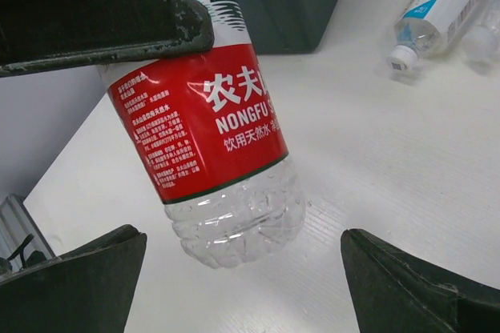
Question: If the aim is to nudge the bottle at x=191, y=102 so it ends up further from the white cap at x=401, y=59, should the gripper contact the bottle at x=191, y=102 on its right or left side from the camera's perspective?
Answer: right

Question: With left and right reversed by mistake, which of the bottle at x=191, y=102 or the white cap at x=401, y=59 would be picked as 'the one on the left'?
Answer: the white cap

Question: A shout from the camera bounces off each object. Which of the white cap at x=401, y=59 or the bottle at x=191, y=102 sends its echo back quicker?
Answer: the bottle

